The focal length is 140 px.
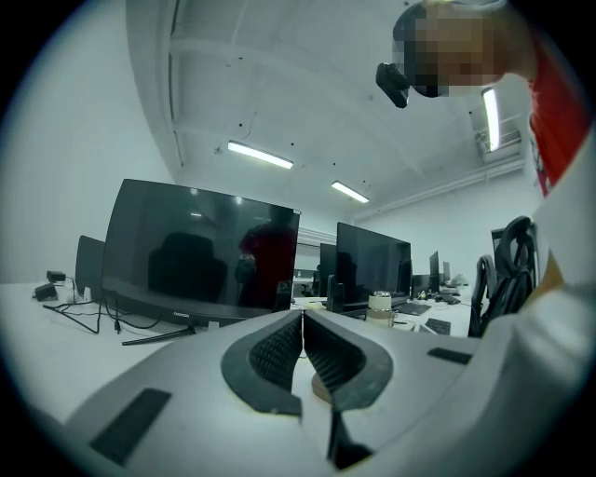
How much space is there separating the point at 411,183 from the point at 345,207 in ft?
6.411

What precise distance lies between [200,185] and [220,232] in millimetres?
3349

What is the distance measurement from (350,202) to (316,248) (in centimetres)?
175.7

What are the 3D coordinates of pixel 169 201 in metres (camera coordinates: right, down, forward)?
(-0.356, -0.102, 0.304)

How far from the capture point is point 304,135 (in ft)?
7.070

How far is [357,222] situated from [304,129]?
9.517ft

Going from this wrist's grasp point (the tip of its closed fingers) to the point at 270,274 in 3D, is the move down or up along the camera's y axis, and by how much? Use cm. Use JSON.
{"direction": "down", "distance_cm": 5.1}

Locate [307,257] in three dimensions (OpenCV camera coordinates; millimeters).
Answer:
(249, 507, 3636)

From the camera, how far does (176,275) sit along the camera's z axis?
0.972 feet

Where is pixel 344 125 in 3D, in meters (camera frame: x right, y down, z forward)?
(0.745, -1.840, 1.864)

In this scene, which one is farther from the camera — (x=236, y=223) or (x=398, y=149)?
(x=398, y=149)

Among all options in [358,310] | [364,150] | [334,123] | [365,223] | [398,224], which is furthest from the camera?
[365,223]

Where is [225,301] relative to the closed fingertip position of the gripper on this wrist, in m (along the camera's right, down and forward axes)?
(-0.205, 0.119, 0.230)

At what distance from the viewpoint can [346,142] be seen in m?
2.174

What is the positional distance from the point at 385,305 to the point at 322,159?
291.8cm

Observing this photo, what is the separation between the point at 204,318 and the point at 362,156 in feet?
10.445

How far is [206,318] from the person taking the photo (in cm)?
31.0

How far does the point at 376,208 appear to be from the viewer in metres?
3.453

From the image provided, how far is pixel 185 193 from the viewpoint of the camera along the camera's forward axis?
0.325m

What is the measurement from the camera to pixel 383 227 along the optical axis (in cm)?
326.2

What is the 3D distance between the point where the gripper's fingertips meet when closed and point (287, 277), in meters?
0.311

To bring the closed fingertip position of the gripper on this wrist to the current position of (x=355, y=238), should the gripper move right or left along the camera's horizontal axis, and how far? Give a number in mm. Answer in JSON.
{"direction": "right", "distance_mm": 217}

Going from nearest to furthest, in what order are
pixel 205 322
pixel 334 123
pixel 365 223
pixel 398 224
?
pixel 205 322
pixel 334 123
pixel 398 224
pixel 365 223

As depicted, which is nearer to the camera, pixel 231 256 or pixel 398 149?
pixel 231 256

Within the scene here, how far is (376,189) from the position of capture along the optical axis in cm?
326.7

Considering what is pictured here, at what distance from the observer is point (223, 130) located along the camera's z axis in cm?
203.2

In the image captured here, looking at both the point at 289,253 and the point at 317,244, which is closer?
the point at 289,253
